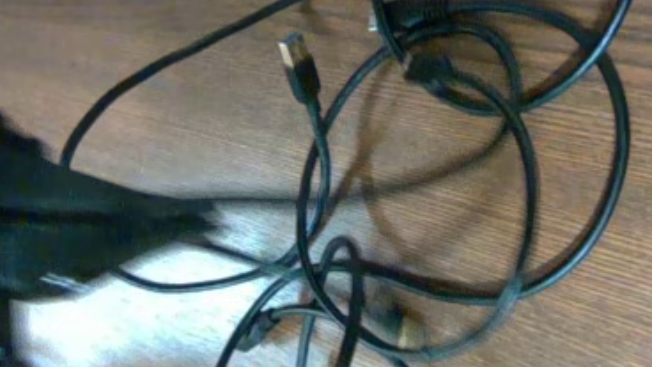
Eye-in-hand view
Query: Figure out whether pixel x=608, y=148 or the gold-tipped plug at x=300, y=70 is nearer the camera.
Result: Pixel x=608, y=148
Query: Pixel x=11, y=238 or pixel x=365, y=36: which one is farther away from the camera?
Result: Pixel x=365, y=36
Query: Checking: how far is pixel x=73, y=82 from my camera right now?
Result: ~49.3 centimetres
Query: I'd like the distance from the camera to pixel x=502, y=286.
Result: ~26.4 centimetres
